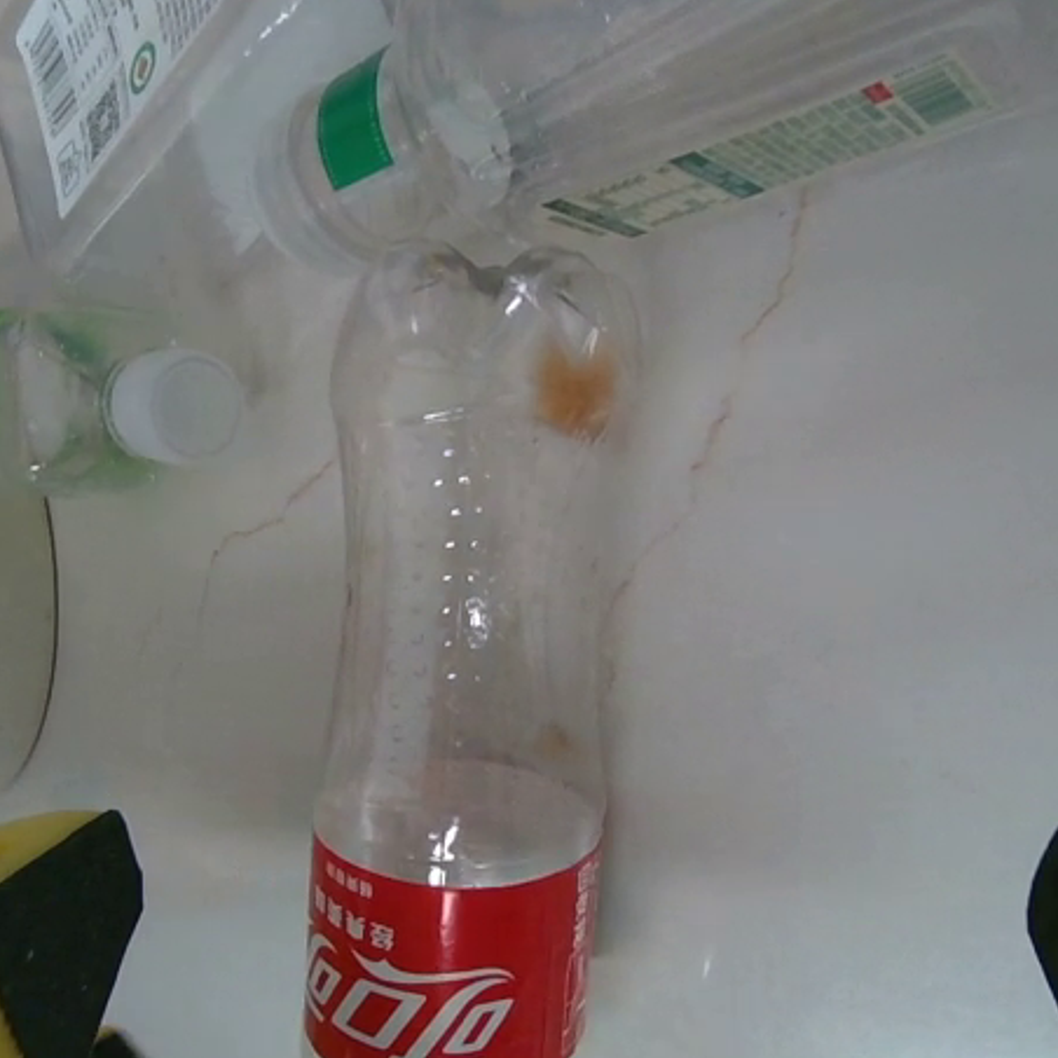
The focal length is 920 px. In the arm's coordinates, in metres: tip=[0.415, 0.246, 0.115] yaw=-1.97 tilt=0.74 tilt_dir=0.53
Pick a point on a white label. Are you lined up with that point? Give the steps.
White label: pixel (937, 97)
Spot straight below the gripper: (891, 690)
Gap right in the image ≈ 0.014 m
Gap up in the image ≈ 0.096 m
Image right, in the arm's axes = (cos(yaw), sin(yaw)) = (cos(-1.97), sin(-1.97)) = (-0.389, -0.921)
Image up, in the arm's axes = (-sin(yaw), cos(yaw)) = (0.921, -0.389)
Move = gap right × image right + gap up × image up = 0.014 × (-0.389, -0.921) + 0.096 × (0.921, -0.389) = (0.083, -0.050) m
Target = tip + move = (0.415, 0.246) + (0.083, -0.050) = (0.498, 0.196) m
Length of the move = √(0.083² + (-0.050)²) = 0.097 m
Lined up (within 0.02 m)? 0.097 ≥ 0.02, so no
